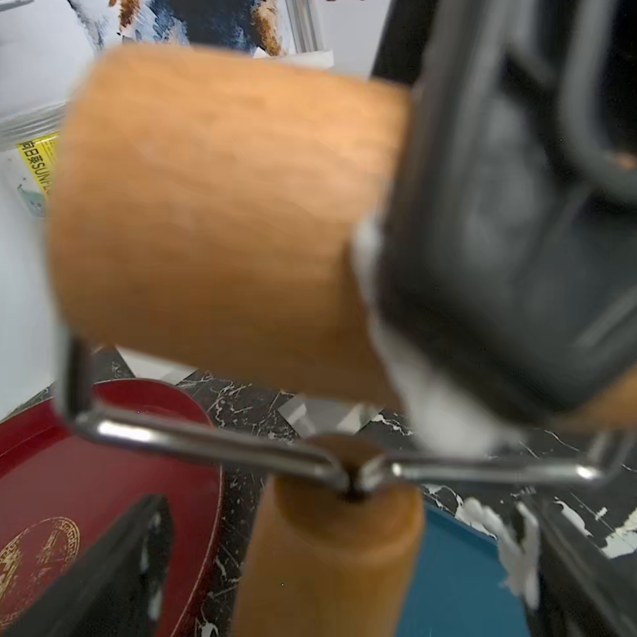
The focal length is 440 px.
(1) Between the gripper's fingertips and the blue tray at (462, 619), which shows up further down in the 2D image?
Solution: the blue tray at (462, 619)
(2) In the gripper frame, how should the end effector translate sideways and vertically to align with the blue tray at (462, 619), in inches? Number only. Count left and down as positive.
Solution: -2.5, 7.0
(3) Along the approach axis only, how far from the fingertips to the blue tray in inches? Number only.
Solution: 2.7
